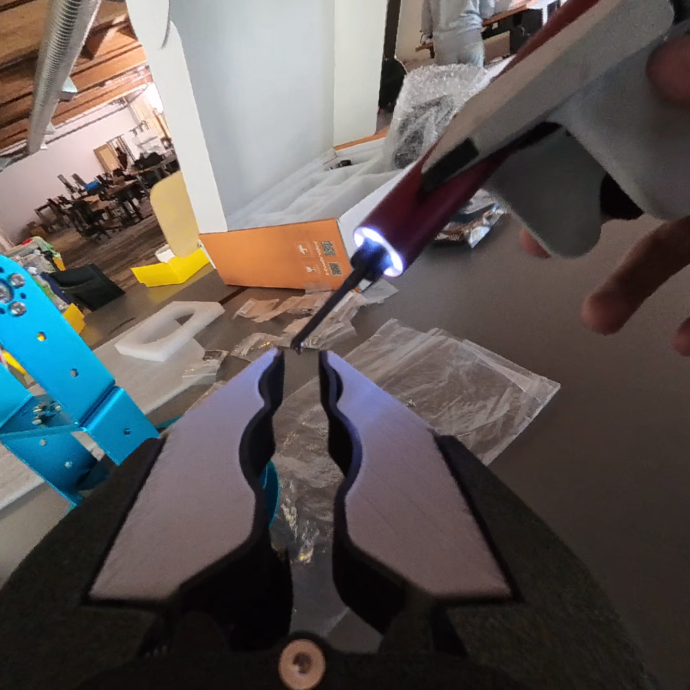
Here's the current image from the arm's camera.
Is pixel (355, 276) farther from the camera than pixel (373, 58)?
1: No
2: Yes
1

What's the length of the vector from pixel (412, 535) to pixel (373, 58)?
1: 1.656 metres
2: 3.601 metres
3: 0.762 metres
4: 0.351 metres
3

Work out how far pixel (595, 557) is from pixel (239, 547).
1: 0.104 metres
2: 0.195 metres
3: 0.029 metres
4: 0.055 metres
2

